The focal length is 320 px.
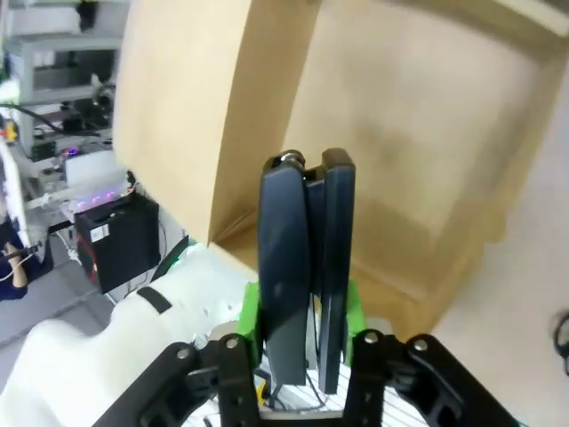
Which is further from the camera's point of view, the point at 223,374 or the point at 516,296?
the point at 516,296

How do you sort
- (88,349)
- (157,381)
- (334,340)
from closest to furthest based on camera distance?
1. (157,381)
2. (334,340)
3. (88,349)

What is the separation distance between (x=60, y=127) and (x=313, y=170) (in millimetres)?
1972

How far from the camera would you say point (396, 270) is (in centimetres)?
26.6

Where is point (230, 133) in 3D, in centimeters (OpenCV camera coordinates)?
(-3.9, -6.0, 21.9)

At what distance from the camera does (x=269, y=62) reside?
213mm

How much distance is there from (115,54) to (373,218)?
1831mm

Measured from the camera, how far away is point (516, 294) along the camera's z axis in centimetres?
21.3

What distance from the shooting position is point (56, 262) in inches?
121.72

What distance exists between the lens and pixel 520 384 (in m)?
0.226

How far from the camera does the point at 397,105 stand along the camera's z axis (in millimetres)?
221

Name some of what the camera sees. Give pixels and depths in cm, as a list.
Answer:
- black stapler (308, 239): 11.2 cm

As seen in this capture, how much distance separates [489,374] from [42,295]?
3970 mm

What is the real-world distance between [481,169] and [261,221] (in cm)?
18.1

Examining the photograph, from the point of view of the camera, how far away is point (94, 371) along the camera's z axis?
0.914ft

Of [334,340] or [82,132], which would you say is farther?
[82,132]

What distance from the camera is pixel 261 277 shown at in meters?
0.120

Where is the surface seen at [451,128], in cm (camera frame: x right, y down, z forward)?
(12.1, -6.5, 20.6)
